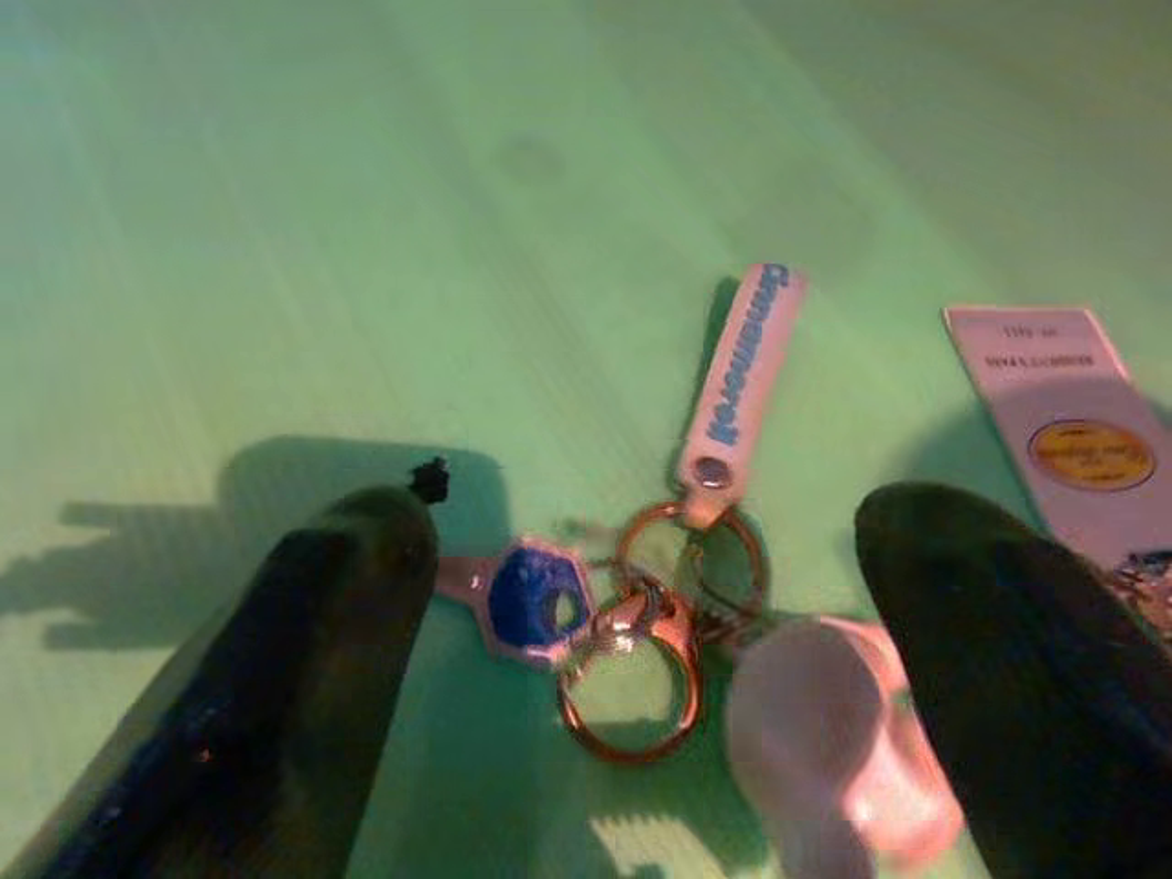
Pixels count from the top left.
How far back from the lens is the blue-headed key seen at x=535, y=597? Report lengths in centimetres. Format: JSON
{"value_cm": 14.3}
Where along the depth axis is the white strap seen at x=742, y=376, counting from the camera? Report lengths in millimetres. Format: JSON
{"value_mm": 178}
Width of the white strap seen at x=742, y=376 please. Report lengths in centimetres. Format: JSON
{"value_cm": 1.6}
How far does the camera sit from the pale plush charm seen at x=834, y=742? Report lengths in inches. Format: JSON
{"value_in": 4.6}
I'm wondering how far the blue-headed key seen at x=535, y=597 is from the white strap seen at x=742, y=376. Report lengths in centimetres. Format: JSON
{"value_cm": 7.4}
